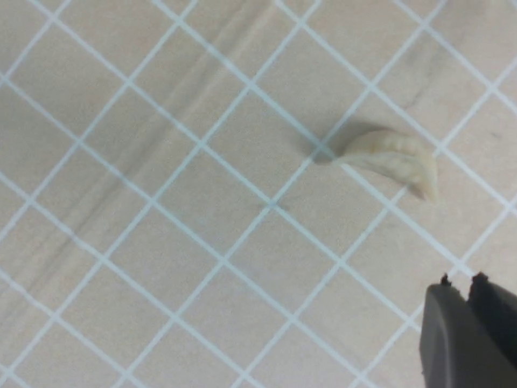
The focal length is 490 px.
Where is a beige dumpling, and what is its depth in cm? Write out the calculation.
Pixel: (386, 151)
Endpoints: (351, 141), (437, 174)
Span in pixels = √((437 - 351)² + (174 - 141)²) = 92 px
True span ≈ 4.7 cm
Depth = focal length × true span / span in pixels = 490 × 4.7 / 92 = 25.0 cm
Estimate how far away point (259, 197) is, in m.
0.26
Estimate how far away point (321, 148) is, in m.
0.26
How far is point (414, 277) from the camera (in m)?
0.26
